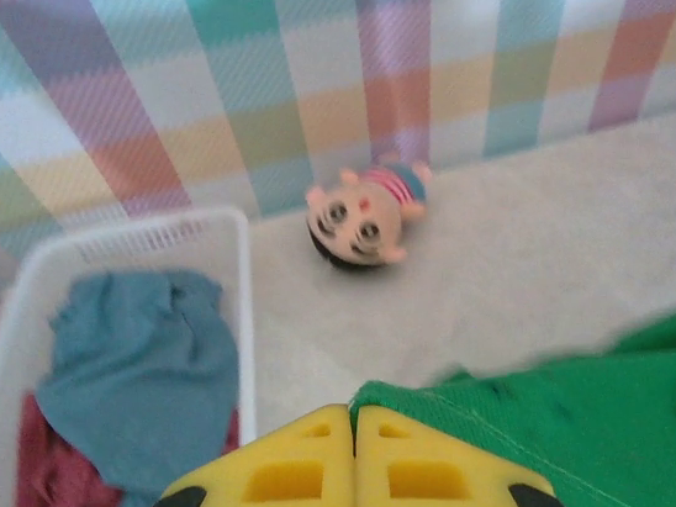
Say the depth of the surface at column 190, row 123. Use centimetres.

59.4 cm

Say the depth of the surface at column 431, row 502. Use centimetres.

5.9 cm

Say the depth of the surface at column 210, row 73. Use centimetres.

55.1 cm

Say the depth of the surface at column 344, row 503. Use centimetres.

5.9 cm

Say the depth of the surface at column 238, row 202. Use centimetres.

70.2 cm

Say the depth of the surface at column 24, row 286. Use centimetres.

53.9 cm

